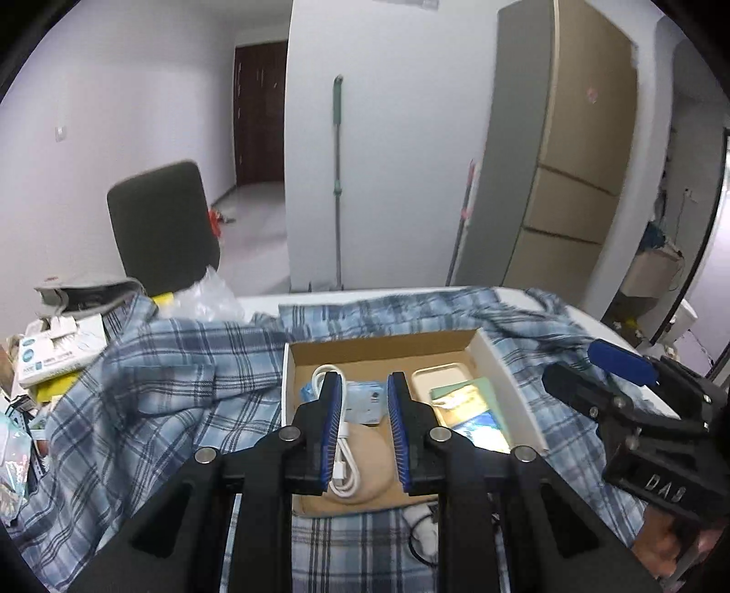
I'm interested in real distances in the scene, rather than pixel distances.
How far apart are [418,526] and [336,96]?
4.418ft

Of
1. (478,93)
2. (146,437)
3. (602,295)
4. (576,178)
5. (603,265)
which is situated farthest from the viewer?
(602,295)

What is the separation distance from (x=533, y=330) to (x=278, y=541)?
1.386 ft

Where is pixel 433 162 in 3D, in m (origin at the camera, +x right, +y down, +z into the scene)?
(0.323, -0.690, 1.176)

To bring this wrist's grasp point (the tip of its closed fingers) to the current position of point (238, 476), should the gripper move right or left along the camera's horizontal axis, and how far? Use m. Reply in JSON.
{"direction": "left", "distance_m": 0.035}

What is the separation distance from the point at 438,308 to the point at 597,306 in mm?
1564

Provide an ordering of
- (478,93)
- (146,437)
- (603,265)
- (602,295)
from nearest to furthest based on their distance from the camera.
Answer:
1. (146,437)
2. (478,93)
3. (603,265)
4. (602,295)

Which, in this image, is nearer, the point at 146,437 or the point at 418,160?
the point at 146,437

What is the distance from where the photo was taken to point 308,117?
3.311ft

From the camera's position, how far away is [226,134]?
281.9 centimetres

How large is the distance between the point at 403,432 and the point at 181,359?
9.89 inches

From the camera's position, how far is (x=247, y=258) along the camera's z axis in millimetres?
2020

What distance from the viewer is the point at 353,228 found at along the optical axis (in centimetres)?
136.3

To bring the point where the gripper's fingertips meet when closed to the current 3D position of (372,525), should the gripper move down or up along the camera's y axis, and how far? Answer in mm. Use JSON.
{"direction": "down", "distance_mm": 156}

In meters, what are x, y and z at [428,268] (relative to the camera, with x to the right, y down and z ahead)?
(0.358, -0.220, 1.540)

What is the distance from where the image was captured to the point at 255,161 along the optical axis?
3328mm

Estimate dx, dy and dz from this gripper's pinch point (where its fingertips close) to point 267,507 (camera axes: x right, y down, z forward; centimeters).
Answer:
(-2.2, 1.0, -8.2)

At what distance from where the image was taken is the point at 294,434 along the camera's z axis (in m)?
0.077

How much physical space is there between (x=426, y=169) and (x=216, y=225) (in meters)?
1.876

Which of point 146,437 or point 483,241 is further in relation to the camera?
point 483,241

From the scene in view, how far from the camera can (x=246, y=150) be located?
321.1 cm

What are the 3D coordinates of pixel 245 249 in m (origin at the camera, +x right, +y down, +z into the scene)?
(-0.983, -0.478, 2.121)

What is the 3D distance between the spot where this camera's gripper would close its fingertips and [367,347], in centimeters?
19.4

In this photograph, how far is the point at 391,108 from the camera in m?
1.008

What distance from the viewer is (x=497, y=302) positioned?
462mm

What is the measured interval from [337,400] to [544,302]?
1.663ft

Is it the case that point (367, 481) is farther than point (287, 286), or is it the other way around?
point (287, 286)
